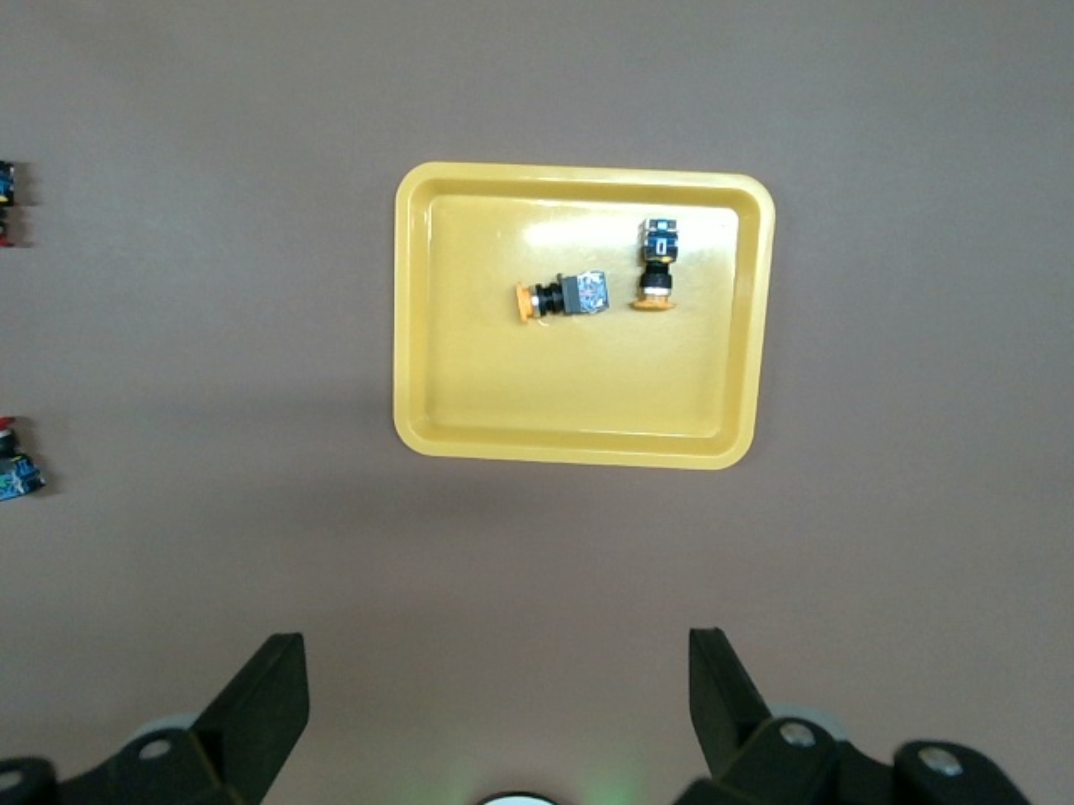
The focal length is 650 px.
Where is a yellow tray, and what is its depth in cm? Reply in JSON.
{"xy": [628, 386], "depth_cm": 61.8}
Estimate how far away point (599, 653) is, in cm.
66.5
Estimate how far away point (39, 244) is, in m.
0.616
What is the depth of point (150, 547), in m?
0.666
